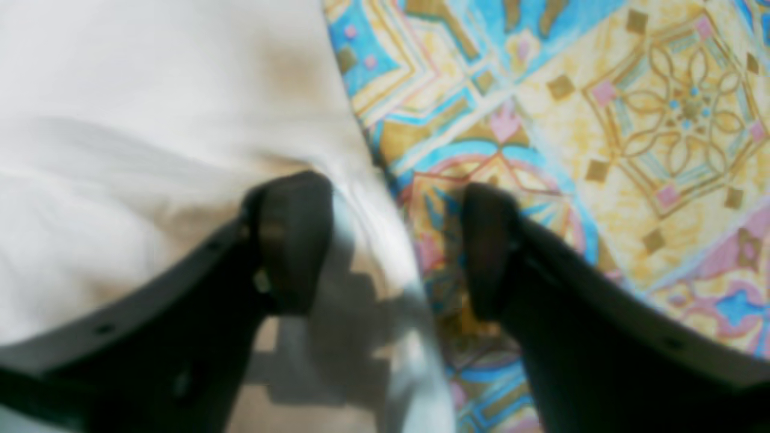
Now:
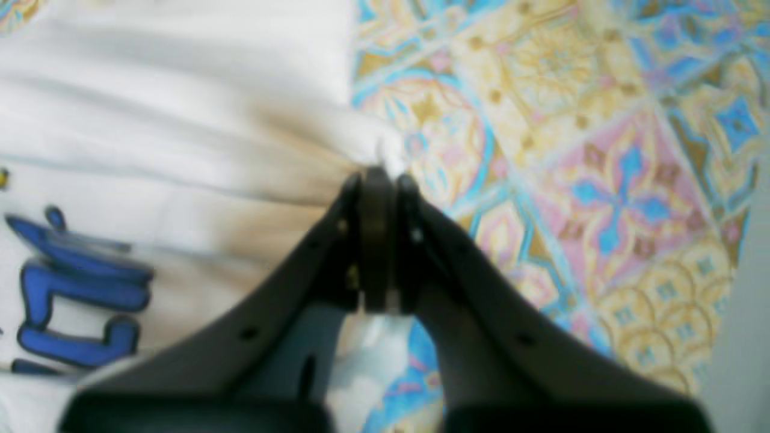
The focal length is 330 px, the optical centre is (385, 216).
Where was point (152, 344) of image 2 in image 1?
out of view
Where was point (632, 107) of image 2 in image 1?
out of view
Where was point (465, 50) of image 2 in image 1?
[554, 105]
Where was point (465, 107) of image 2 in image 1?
[555, 198]
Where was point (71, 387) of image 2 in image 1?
out of view
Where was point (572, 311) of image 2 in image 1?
out of view
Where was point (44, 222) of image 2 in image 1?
out of view
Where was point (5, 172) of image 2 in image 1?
out of view
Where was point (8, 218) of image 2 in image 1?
out of view
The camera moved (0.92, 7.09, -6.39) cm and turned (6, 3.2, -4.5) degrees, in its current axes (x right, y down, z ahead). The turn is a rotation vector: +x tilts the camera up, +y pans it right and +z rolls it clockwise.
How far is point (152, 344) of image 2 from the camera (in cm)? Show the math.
Same point in image 1: out of view, so can't triangulate
Estimated depth ≈ 16.3 cm
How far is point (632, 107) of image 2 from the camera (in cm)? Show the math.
Same point in image 1: out of view, so can't triangulate
Estimated depth ≈ 18.7 cm
